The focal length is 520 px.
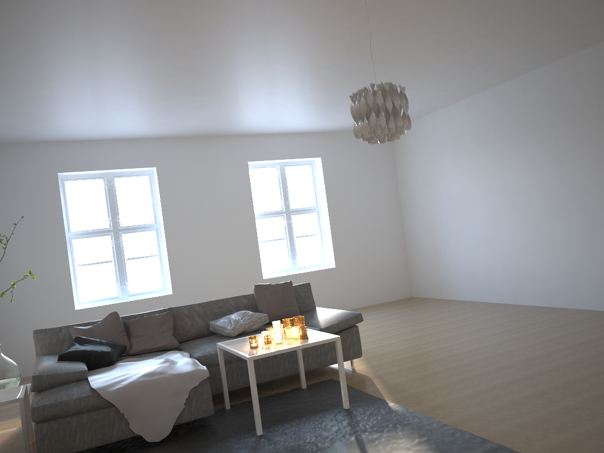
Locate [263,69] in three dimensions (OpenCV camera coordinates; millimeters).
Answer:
(-349, -1519, 4800)

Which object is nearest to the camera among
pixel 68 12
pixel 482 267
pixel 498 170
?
pixel 68 12

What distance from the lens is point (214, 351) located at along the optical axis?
409 cm

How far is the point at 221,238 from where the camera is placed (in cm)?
733

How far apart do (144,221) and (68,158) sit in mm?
1242

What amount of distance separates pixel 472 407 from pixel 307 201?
17.3 ft

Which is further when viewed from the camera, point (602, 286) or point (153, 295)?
point (153, 295)

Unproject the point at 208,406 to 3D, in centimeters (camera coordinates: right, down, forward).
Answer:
(-63, 116, 353)

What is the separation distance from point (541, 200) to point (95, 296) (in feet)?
18.7

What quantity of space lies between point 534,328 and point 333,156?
13.4 ft

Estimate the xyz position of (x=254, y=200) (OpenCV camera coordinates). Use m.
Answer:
(-0.71, -0.51, 7.84)

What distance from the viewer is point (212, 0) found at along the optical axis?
11.0 feet

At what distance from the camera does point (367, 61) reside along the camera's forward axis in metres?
4.95

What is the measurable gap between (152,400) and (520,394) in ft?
7.87

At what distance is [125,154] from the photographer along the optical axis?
6.85 metres

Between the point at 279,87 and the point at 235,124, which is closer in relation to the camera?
the point at 279,87

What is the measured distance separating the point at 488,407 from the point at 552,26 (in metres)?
3.42

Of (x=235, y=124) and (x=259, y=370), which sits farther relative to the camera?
(x=235, y=124)

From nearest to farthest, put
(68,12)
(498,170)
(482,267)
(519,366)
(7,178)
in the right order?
(68,12) → (519,366) → (7,178) → (498,170) → (482,267)

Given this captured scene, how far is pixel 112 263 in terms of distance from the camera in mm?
6932

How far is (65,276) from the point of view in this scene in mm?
6451

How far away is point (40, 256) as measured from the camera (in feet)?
20.8

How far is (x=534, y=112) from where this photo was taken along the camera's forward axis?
20.2 ft
